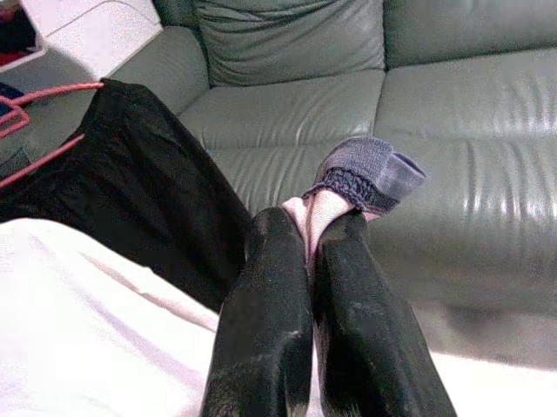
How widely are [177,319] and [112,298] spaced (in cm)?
10.0

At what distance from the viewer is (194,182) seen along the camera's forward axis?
533mm

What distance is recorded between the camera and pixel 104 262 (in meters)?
0.39

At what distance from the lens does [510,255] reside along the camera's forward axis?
496 millimetres

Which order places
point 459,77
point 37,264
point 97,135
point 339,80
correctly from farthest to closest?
point 339,80, point 459,77, point 97,135, point 37,264

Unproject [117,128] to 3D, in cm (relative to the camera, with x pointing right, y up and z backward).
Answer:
(-21.5, 10.7, -45.9)

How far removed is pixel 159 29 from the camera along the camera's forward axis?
3.202ft

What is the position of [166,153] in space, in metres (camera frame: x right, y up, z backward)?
(-0.162, 0.079, -0.494)

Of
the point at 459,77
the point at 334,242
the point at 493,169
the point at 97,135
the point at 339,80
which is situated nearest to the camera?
the point at 334,242

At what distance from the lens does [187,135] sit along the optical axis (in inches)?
20.29

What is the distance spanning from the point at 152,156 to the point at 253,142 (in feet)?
0.99

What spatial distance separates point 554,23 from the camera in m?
0.70

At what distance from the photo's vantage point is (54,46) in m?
0.73

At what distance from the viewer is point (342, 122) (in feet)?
2.35

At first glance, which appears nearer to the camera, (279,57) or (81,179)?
(81,179)

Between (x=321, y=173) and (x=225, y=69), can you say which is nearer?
(x=321, y=173)

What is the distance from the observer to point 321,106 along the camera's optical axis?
779 millimetres

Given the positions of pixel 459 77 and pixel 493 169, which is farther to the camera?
pixel 459 77

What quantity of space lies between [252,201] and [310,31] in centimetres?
49.2

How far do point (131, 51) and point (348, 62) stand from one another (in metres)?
0.56

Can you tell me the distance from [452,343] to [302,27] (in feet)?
2.69

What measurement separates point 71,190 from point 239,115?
461 millimetres

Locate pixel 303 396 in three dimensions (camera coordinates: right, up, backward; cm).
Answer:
(0.4, -3.4, -6.3)
